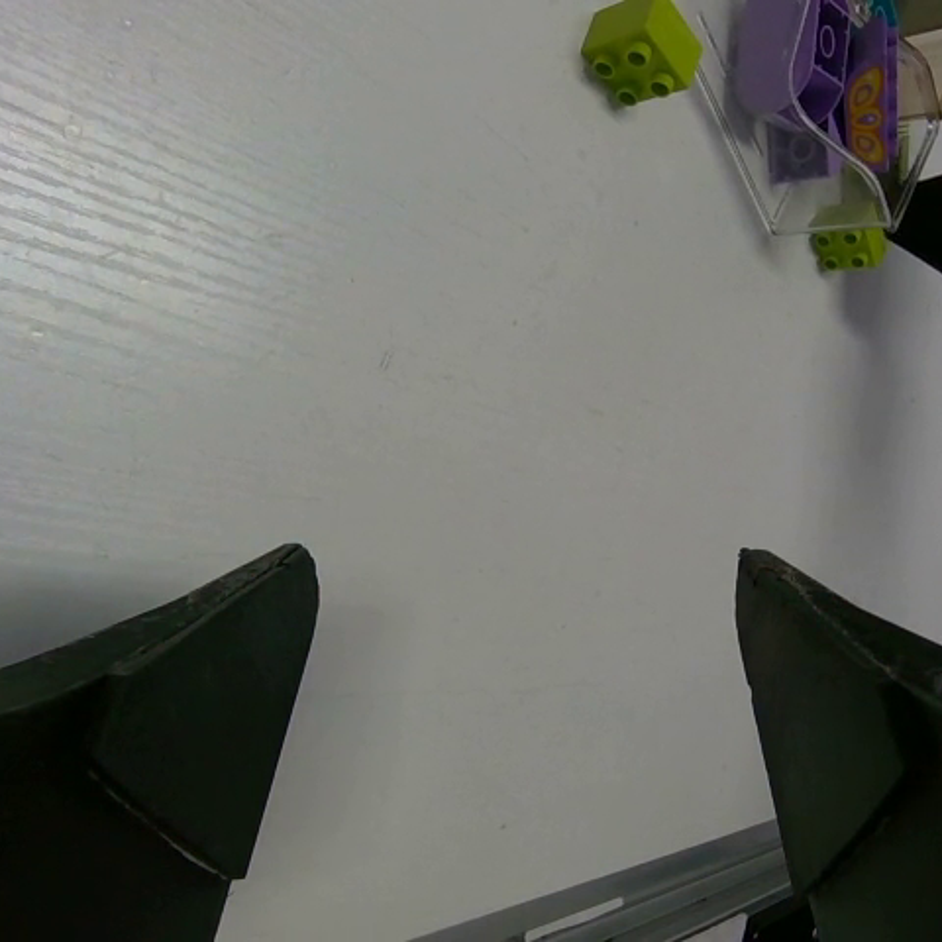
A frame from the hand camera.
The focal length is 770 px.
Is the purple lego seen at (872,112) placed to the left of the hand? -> no
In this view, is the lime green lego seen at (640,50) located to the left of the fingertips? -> no
